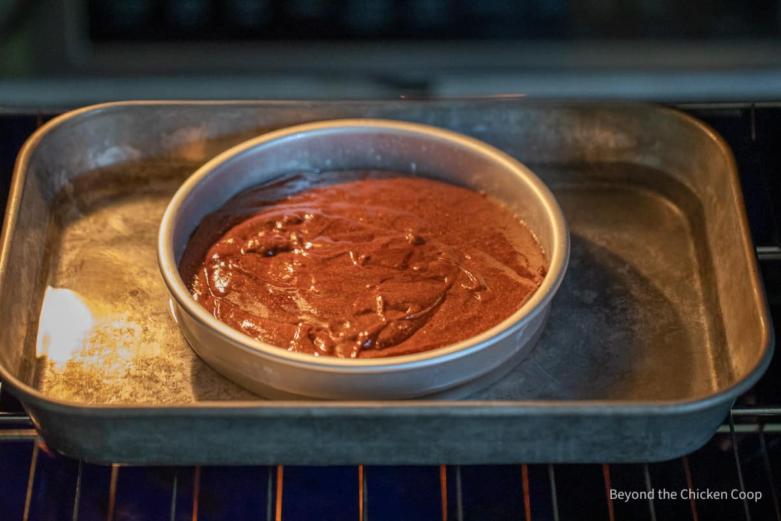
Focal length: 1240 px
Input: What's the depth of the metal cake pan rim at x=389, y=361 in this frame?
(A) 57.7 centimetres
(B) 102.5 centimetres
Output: A
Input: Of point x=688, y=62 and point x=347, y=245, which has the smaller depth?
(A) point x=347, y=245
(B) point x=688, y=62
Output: B
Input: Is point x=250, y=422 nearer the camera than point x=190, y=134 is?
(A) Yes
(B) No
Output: A
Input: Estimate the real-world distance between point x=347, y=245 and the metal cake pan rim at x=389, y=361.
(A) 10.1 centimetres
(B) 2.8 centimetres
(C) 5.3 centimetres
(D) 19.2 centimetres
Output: A
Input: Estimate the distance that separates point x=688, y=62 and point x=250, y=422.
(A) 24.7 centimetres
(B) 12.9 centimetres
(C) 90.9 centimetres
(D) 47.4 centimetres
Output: A
